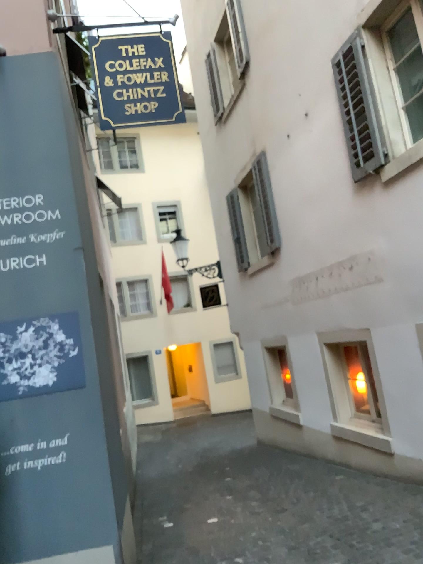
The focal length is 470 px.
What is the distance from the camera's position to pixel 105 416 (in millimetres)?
3322

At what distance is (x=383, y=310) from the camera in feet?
15.8

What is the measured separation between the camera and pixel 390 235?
14.9 feet

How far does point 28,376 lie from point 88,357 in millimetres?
395

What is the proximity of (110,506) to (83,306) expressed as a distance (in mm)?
1288

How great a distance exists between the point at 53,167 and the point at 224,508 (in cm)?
375

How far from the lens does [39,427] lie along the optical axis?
304 cm

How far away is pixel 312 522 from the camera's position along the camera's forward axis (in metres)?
4.14

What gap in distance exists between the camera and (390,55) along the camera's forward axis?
447 cm

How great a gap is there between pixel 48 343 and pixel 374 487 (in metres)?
3.71

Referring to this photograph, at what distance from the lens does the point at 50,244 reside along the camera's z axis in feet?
10.7

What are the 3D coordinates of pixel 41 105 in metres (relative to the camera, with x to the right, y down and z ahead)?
(-1.22, -1.23, 3.41)

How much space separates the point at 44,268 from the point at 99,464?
1339 mm

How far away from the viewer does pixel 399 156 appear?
435 centimetres

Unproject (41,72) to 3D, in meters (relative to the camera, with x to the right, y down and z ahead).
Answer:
(-1.23, -1.48, 3.45)

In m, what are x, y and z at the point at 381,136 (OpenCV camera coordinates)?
(1.63, -1.33, 4.52)

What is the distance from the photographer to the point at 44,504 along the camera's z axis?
9.68 ft
